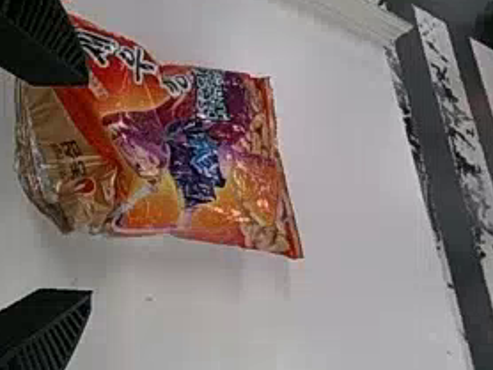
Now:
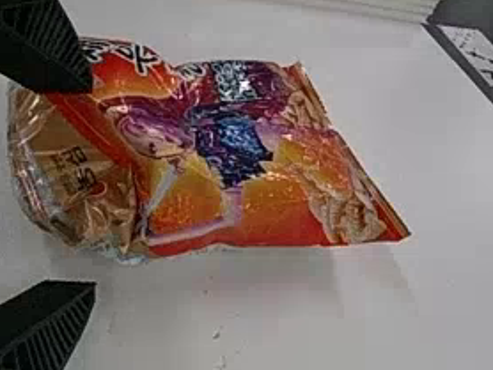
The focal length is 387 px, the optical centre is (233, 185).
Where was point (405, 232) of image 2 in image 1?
[299, 254]
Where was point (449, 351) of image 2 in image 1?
[303, 332]
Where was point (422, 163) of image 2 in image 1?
[337, 186]
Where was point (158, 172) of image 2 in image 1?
[138, 185]
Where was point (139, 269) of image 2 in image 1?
[102, 240]
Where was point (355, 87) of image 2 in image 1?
[309, 103]
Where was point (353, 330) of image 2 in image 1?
[245, 308]
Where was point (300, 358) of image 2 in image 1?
[204, 323]
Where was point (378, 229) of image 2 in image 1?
[283, 247]
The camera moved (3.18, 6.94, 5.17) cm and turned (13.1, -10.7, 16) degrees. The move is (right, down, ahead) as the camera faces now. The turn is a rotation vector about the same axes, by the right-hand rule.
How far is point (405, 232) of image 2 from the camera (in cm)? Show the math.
In image 1: (299, 254)
Lens distortion: small
Corrected for the turn = (299, 254) rotated by (-13.1, 10.7, -16) degrees = (416, 322)
Shift in y = 322 - 232 = 90 px
Pixels from centre = 322 - 185 = 137 px
Depth = (focal length · move down - pixels from centre · move ahead) / shift = (387 · 6.94 - 137 · 5.17) / 90 = (2685.78 - 708.29) / 90 = 1977.49 / 90 = 22.0 cm
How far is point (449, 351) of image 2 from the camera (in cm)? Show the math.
In image 1: (303, 332)
Lens distortion: small
Corrected for the turn = (303, 332) rotated by (-13.1, 10.7, -16) degrees = (455, 416)
Shift in y = 416 - 351 = 65 px
Pixels from centre = 416 - 185 = 231 px
Depth = (focal length · move down - pixels from centre · move ahead) / shift = (387 · 6.94 - 231 · 5.17) / 65 = (2685.78 - 1194.27) / 65 = 1491.51 / 65 = 22.9 cm
